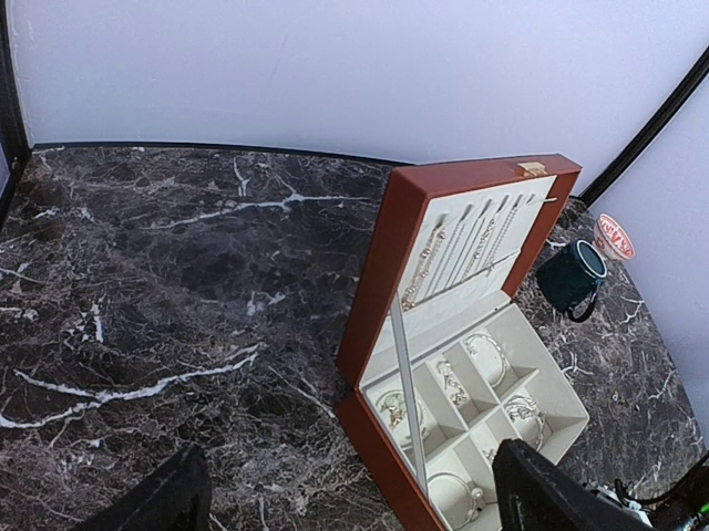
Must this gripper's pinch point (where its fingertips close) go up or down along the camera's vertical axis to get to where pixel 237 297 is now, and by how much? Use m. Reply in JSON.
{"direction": "up", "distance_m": 0.025}

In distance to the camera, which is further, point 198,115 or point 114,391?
point 198,115

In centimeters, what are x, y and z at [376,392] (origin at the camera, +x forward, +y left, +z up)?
(31.7, -2.7, -10.8)

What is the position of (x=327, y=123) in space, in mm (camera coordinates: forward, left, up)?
(513, 25, 204)

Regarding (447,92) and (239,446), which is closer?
(239,446)

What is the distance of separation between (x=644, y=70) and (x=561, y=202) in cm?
55.6

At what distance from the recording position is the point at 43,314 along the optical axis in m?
0.270

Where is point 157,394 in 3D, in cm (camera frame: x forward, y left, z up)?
(27.7, 15.5, -10.5)

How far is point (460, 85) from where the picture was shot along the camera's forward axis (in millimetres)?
507

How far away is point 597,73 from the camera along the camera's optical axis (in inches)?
20.66

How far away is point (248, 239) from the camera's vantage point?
40.1 cm

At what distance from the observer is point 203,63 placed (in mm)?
383

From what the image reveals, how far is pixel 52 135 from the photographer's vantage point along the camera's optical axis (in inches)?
14.86

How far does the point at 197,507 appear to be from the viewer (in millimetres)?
82

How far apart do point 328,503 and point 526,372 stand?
0.876 ft

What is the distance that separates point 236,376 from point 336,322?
0.380ft

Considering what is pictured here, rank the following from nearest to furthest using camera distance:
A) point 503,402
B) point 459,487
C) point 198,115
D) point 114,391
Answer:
point 114,391 → point 459,487 → point 503,402 → point 198,115

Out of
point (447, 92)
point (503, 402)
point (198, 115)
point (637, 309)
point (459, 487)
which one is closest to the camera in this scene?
point (459, 487)

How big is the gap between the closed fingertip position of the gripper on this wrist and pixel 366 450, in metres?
0.225

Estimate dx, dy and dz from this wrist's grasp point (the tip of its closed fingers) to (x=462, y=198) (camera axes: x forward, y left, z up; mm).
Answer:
(142, -73, 98)

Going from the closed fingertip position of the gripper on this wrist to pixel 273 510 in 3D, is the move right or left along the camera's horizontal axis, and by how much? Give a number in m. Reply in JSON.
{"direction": "left", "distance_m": 0.059}

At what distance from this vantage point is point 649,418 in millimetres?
463

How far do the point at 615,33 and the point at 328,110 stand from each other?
0.525 metres

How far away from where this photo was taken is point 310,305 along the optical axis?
0.381 meters

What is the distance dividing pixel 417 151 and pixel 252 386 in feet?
1.507

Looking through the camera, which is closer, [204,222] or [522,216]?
[522,216]

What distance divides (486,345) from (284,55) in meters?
0.423
